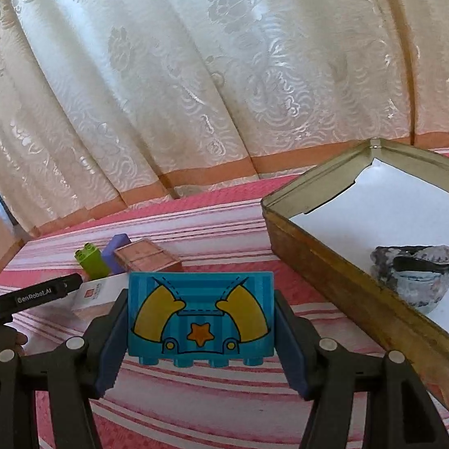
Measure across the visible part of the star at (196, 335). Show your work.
Actual size ≈ 1.0 cm
Edge pixels: (187, 335), (213, 335)
Apparent size = 213 - 187 = 26 px
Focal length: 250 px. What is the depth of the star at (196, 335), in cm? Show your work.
Depth = focal length × actual size / apparent size = 250 × 1.0 / 26 = 9.6 cm
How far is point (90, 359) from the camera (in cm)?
6.8
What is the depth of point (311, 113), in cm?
29.2
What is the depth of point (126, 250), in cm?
26.3
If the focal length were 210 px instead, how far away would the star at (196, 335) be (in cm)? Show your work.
Depth = focal length × actual size / apparent size = 210 × 1.0 / 26 = 8.1 cm
